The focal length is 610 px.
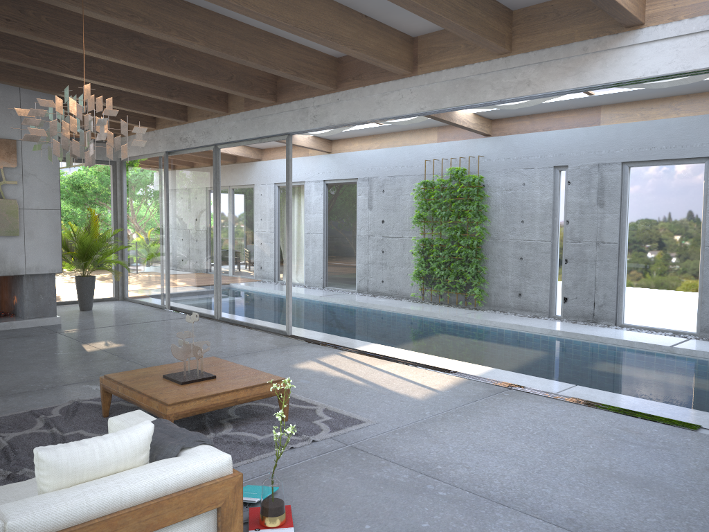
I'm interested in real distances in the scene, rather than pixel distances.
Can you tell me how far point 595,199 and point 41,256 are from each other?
27.5ft

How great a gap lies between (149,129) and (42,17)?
4.70m

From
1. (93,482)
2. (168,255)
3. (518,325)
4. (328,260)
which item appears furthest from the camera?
(328,260)

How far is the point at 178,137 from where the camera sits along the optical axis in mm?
10093

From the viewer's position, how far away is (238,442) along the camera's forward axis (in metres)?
4.34

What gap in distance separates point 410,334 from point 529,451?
4735 mm

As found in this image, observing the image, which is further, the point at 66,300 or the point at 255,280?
the point at 66,300

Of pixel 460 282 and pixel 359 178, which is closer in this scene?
pixel 460 282

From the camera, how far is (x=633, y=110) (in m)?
9.12

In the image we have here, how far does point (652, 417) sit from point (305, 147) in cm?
992

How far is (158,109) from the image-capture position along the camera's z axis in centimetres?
946

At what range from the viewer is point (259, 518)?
10.2 feet

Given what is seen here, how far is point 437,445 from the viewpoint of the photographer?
4.38m

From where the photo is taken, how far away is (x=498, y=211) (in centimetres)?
1074

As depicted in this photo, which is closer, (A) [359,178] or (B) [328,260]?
(A) [359,178]

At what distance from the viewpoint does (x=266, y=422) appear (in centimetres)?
477

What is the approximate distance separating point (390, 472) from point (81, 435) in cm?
230

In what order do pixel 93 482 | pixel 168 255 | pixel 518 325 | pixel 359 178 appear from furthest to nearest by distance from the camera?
pixel 359 178
pixel 168 255
pixel 518 325
pixel 93 482

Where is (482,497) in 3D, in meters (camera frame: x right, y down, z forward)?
(0.74, 1.34, 3.57)

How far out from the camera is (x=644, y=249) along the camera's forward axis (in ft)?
29.8

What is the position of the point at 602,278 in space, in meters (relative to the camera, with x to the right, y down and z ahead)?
(3.82, 0.20, 9.48)

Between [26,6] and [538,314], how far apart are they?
8.31 m

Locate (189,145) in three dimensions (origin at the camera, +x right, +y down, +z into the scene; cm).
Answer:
(-265, -193, 985)
